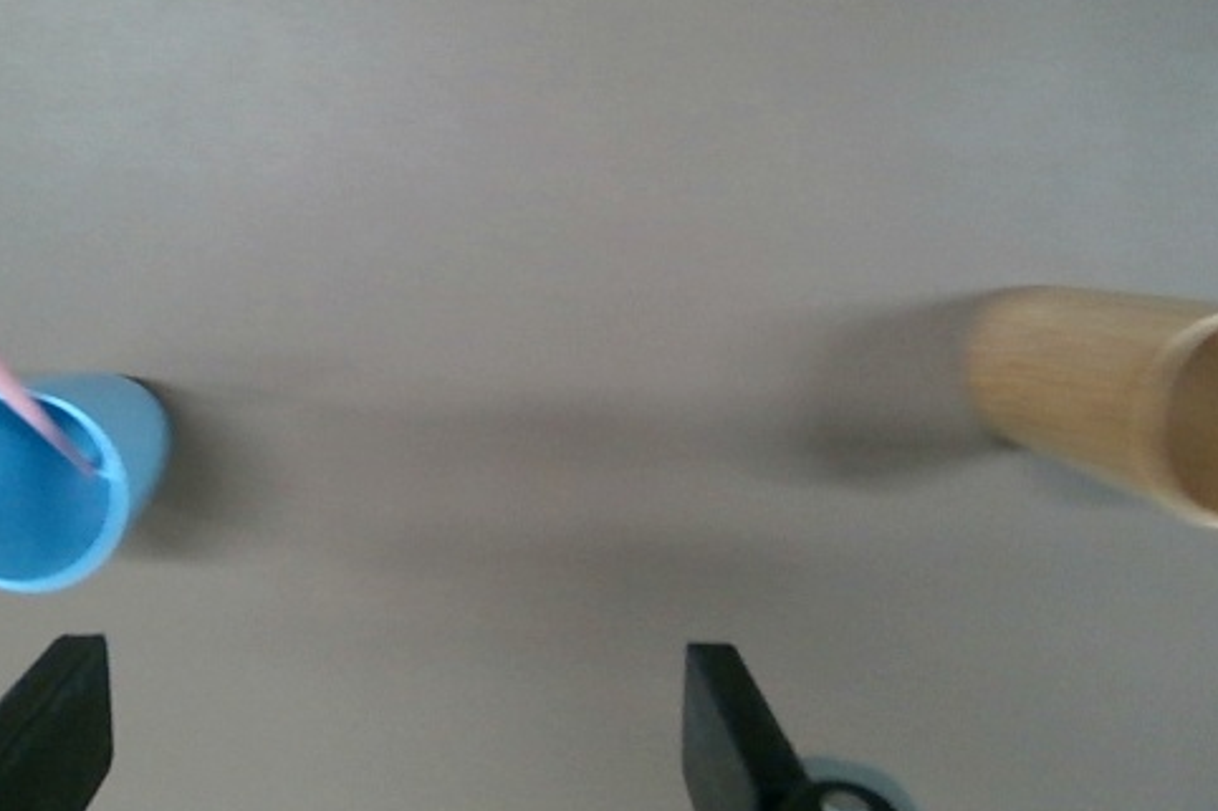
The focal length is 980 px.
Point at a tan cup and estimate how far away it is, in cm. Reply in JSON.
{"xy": [1148, 392], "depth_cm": 35.9}
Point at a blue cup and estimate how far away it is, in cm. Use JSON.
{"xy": [13, 514], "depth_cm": 41.5}
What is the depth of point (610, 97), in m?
0.462
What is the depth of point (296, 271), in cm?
46.7
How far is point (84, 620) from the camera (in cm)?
48.4
